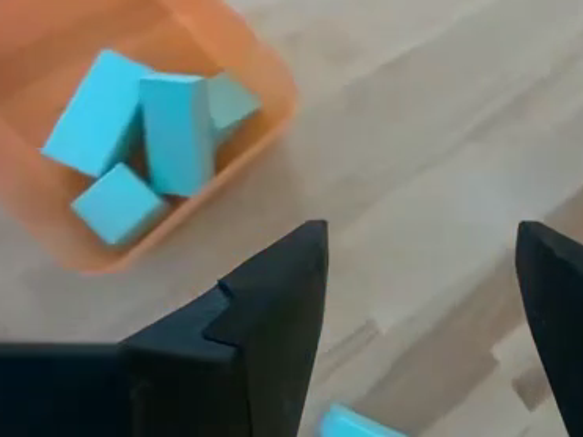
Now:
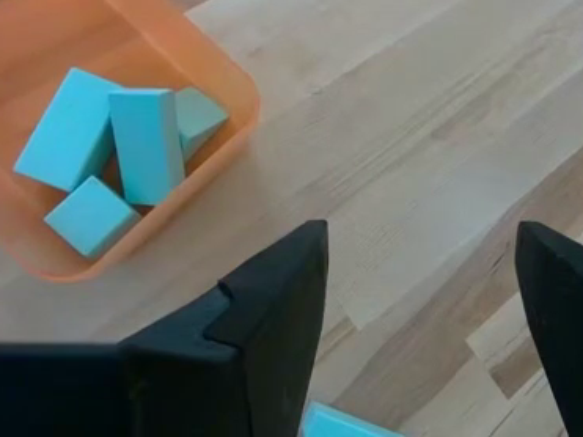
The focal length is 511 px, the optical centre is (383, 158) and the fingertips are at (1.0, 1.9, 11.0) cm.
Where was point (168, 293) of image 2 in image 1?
[194, 286]
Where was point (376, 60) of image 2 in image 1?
[415, 53]
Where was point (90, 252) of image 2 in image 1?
[116, 242]
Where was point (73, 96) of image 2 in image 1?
[103, 79]
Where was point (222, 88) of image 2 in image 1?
[256, 76]
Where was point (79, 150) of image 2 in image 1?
[108, 135]
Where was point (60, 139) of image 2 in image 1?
[89, 123]
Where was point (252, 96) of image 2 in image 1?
[287, 86]
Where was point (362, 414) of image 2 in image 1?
[383, 420]
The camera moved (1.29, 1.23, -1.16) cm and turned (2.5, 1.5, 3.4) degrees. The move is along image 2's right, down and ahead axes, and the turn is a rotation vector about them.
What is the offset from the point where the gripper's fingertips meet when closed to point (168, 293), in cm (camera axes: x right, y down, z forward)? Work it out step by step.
Match in image 1: (194, 286)
Lens distortion: small
Corrected for the turn = (194, 286) rotated by (-2.5, -1.5, -3.4) degrees = (185, 323)
Disparity in y = 323 - 293 = 30 px
Pixels from centre = 323 - 158 = 165 px
Depth = (focal length * move down - pixels from centre * move ahead) / disparity = (511 * 1.23 - 165 * (-1.16)) / 30 = (628.53 - (-191.4)) / 30 = 819.93 / 30 = 27.3 cm
Right of the camera = (x - centre x) * depth / focal length = (168 - 383) * 27.3 / 511 = -11.5 cm
Down from the camera = (y - centre y) * depth / focal length = (293 - 158) * 27.3 / 511 = 7.2 cm
From the fingertips = (right, down, depth) - fingertips = (-11.5, 7.2, 27.3) - (1.0, 1.9, 11.0) = (-12.5, 5.3, 16.3) cm
Between the fingers? no
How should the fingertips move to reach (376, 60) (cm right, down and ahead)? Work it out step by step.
Match in image 1: (415, 53)
Lens distortion: small
Corrected for the turn = (415, 53) rotated by (-2.5, -1.5, -3.4) degrees = (396, 75)
Disparity in x = 396 - 376 = 20 px
Pixels from centre = 396 - 383 = 13 px
Depth = (focal length * move right - pixels from centre * move ahead) / disparity = (511 * 1.29 - 13 * (-1.16)) / 20 = (659.19 - (-15.08)) / 20 = 674.27 / 20 = 33.7 cm
Right of the camera = (x - centre x) * depth / focal length = (376 - 383) * 33.7 / 511 = -0.5 cm
Down from the camera = (y - centre y) * depth / focal length = (60 - 158) * 33.7 / 511 = -6.5 cm
From the fingertips = (right, down, depth) - fingertips = (-0.5, -6.5, 33.7) - (1.0, 1.9, 11.0) = (-1.5, -8.4, 22.7) cm
Between the fingers? no
